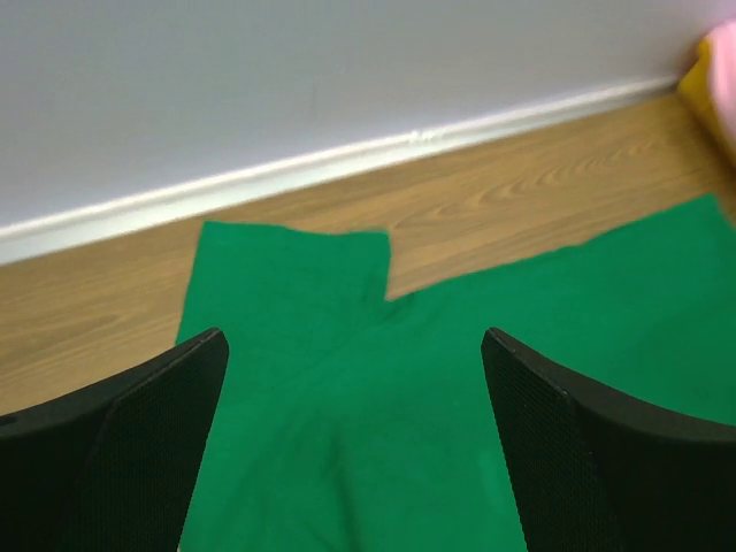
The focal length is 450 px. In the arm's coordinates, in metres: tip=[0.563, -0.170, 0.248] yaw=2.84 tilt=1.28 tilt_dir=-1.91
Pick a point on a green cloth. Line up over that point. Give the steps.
Green cloth: pixel (353, 442)
Where the gripper would land: (329, 416)
Offset right in the picture: about 0.020 m
Offset up in the picture: about -0.019 m
Picture right, in the arm's axes = (cos(yaw), sin(yaw)) = (cos(2.84), sin(2.84)) = (-0.955, 0.297)
Picture up, in the arm's axes = (-sin(yaw), cos(yaw)) = (-0.297, -0.955)
Move = offset right * picture right + offset up * picture up = 0.020 * (-0.955, 0.297) + (-0.019) * (-0.297, -0.955) = (-0.013, 0.024) m
Target = tip + move = (0.563, -0.170) + (-0.013, 0.024) = (0.550, -0.146) m
Length of the move = sqrt((-0.013)^2 + 0.024^2) = 0.027 m
Lined up to begin with (within 0.02 m)? 0.027 >= 0.02, so no
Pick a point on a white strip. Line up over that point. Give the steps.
White strip: pixel (93, 223)
Where the gripper would land: (329, 416)
Offset right in the picture: about -0.208 m
Offset up in the picture: about 0.155 m
Picture right, in the arm's axes = (cos(yaw), sin(yaw)) = (cos(2.84), sin(2.84)) = (-0.955, 0.297)
Picture up, in the arm's axes = (-sin(yaw), cos(yaw)) = (-0.297, -0.955)
Move = offset right * picture right + offset up * picture up = -0.208 * (-0.955, 0.297) + 0.155 * (-0.297, -0.955) = (0.153, -0.210) m
Target = tip + move = (0.563, -0.170) + (0.153, -0.210) = (0.716, -0.380) m
Length of the move = sqrt(0.153^2 + (-0.210)^2) = 0.260 m
Lined up to begin with (within 0.02 m)? 0.260 >= 0.02, so no
